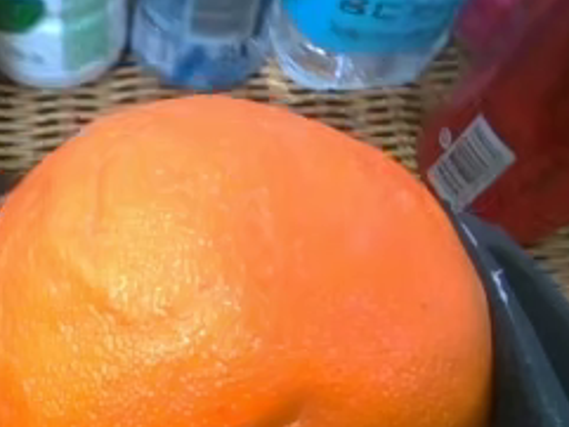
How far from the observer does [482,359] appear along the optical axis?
0.103 meters

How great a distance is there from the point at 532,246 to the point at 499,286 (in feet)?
0.546

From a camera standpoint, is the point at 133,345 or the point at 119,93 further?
the point at 119,93

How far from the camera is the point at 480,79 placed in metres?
0.235

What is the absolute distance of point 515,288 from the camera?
0.381 feet

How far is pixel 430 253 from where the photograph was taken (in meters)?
0.102

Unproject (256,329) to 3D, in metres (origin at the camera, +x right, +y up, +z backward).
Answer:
(-0.003, -0.012, -0.082)

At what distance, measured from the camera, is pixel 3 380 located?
0.086 m

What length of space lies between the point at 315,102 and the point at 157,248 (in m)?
0.200

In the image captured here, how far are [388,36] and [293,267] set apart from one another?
18.0 centimetres

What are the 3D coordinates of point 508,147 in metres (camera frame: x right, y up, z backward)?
(0.061, 0.018, -0.230)

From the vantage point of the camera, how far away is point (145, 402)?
0.263 ft

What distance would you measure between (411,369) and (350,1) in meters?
0.169

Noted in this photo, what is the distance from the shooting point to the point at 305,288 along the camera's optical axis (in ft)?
0.286

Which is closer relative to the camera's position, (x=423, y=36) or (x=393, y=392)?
(x=393, y=392)

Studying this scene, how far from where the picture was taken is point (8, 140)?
0.245 meters

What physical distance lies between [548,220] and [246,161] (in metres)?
0.174

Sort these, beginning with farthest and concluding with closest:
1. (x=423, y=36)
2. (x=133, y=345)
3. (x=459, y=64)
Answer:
(x=459, y=64), (x=423, y=36), (x=133, y=345)

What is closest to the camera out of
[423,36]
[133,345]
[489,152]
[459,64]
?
[133,345]

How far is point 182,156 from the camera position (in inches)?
3.67

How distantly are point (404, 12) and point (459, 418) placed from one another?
171mm

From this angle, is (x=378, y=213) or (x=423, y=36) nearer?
(x=378, y=213)

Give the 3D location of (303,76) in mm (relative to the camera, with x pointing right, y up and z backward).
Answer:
(5, 47, -275)
